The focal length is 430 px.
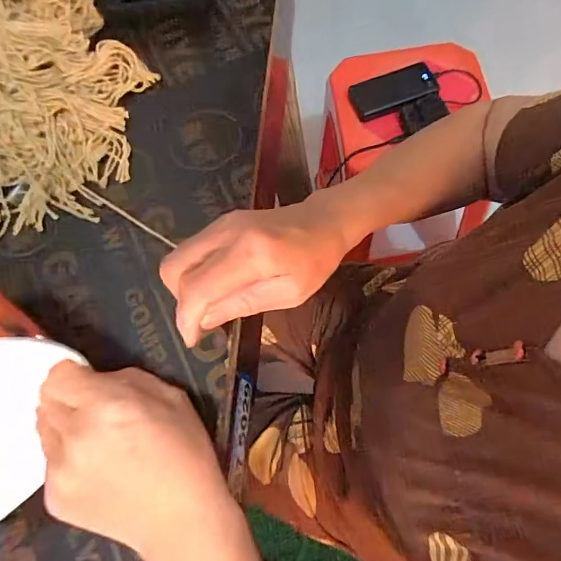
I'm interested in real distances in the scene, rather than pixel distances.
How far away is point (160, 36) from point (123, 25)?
3.5 cm

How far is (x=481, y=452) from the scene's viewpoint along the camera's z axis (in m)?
0.21

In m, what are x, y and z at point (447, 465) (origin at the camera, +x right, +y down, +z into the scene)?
(0.091, 0.099, 0.228)

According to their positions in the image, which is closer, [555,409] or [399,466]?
[555,409]

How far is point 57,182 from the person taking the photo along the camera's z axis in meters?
0.37

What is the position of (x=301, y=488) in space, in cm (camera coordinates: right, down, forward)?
(2.8, 24.0, 50.8)

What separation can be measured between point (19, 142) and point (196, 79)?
6.30 inches

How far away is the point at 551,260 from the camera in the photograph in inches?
8.66

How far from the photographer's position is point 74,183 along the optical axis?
37.6 cm

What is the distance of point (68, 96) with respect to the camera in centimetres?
38.3

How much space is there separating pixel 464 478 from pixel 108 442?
183 millimetres

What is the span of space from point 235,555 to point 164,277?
15.6cm

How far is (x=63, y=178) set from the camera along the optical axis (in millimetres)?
371

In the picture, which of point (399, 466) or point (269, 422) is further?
point (269, 422)

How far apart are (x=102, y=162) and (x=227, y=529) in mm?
309

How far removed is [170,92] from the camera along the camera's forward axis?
41.1 centimetres

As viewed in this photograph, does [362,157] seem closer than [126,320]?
No

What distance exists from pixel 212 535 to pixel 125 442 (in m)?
0.07

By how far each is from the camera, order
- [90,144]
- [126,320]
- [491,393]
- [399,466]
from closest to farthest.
[491,393] → [399,466] → [126,320] → [90,144]

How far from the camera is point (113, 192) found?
0.38 meters

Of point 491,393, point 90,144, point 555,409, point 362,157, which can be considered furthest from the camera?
point 362,157

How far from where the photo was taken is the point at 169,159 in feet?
1.26

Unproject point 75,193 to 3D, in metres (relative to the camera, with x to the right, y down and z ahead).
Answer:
(-0.169, -0.074, 0.377)
